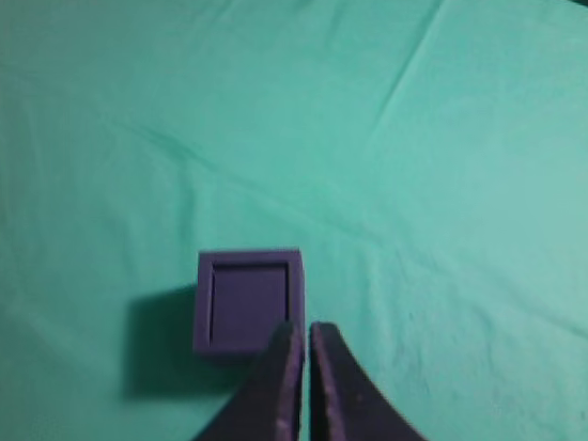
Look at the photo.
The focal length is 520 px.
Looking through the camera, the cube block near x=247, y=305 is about 41 centimetres away.
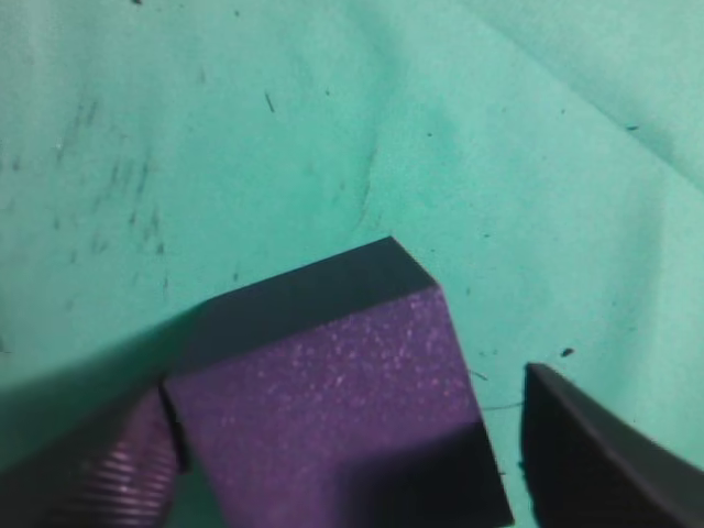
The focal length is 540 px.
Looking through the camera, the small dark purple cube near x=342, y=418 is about 11 centimetres away.
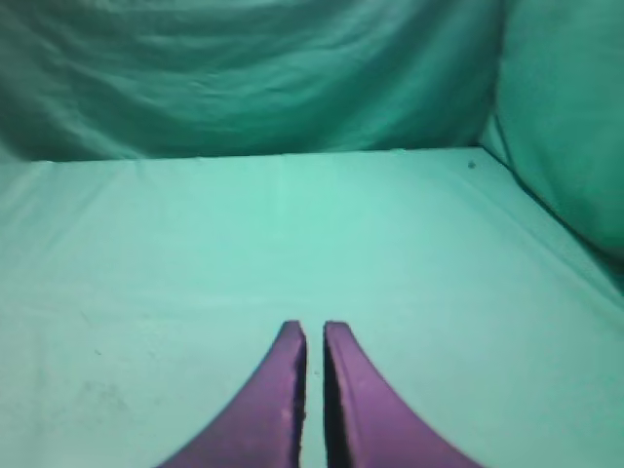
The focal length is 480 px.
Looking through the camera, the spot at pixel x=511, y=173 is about 63 centimetres away.
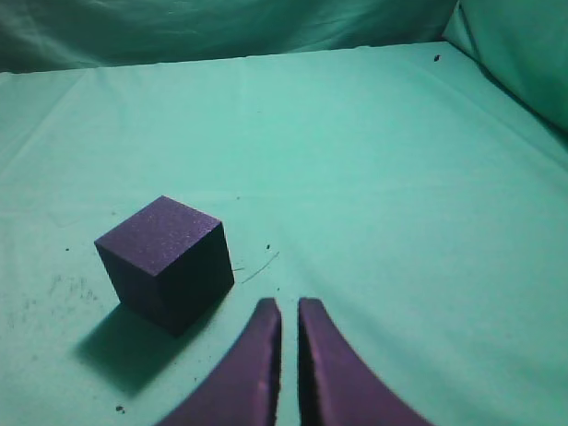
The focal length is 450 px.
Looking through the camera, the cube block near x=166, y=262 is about 25 centimetres away.
